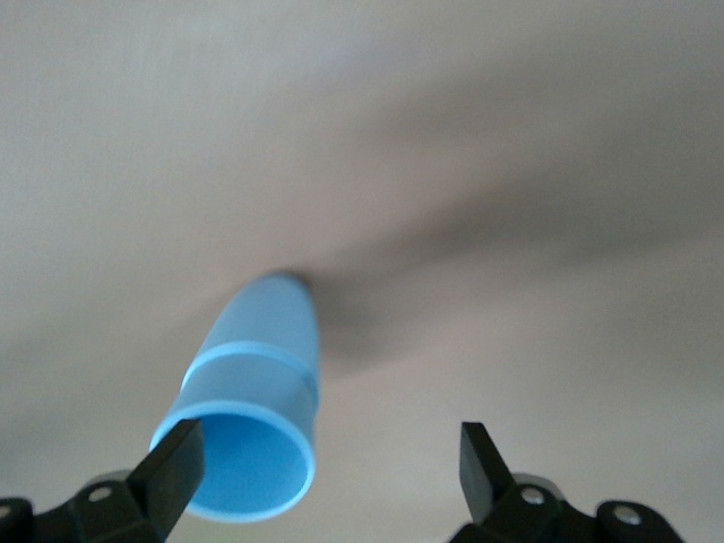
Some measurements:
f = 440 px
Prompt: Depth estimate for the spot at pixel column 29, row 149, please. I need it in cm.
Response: 29.9 centimetres

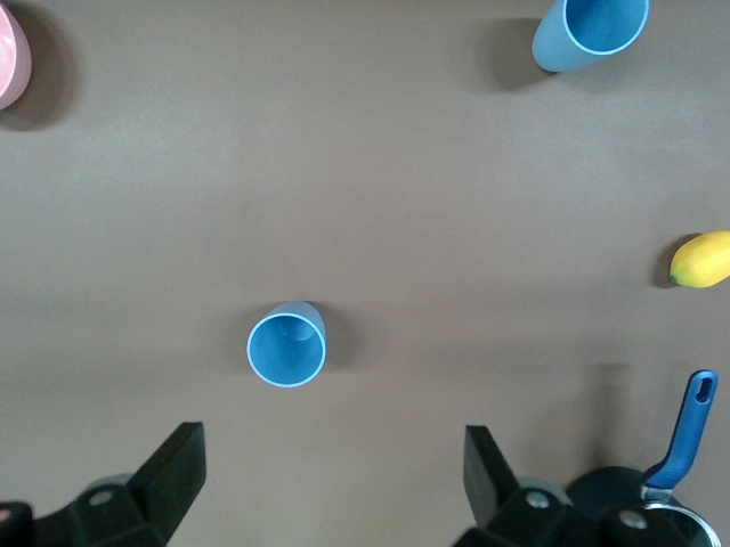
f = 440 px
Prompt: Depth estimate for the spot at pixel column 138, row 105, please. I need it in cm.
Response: 49.7 centimetres

